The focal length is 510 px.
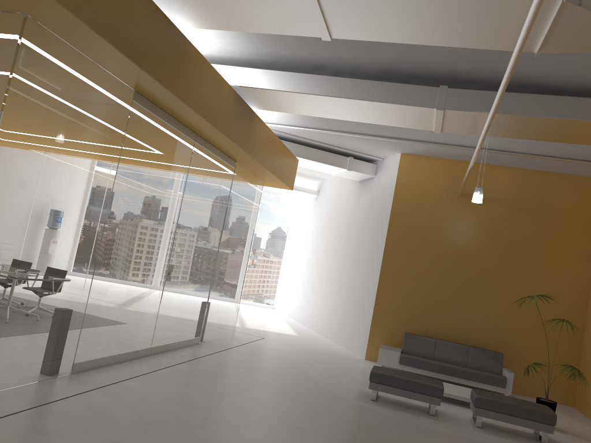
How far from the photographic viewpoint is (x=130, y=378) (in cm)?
595

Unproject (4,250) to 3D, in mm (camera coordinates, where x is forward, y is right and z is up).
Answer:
(4483, -2550, -250)

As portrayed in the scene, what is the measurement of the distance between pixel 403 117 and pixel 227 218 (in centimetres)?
369

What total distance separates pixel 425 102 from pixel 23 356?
5524mm

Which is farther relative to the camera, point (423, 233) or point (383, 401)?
point (423, 233)

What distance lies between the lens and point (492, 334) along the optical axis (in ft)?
33.6

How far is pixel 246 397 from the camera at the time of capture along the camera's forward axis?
239 inches

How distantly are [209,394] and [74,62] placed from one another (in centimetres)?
383

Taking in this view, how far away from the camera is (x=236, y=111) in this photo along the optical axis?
301 inches

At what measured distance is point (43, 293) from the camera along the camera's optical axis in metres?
5.04

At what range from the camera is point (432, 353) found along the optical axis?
1002 centimetres

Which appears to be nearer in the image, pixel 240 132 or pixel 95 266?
pixel 95 266

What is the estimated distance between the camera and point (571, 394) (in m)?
9.79

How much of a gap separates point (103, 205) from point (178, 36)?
2.07 meters

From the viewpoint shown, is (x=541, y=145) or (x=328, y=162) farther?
(x=328, y=162)

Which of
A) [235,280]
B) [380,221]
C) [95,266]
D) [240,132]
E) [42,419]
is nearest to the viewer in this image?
[42,419]

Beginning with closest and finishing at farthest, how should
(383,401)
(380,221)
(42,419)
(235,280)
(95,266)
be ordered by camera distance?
(42,419)
(95,266)
(383,401)
(235,280)
(380,221)

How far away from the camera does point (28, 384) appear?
5.03 m

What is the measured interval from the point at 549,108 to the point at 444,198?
4519 millimetres

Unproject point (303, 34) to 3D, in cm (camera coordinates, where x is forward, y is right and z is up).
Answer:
(554, 9, 203)

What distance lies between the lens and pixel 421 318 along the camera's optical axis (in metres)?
10.6

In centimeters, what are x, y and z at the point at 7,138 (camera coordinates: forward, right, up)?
(433, -243, 70)

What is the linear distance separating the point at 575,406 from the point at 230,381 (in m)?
6.99
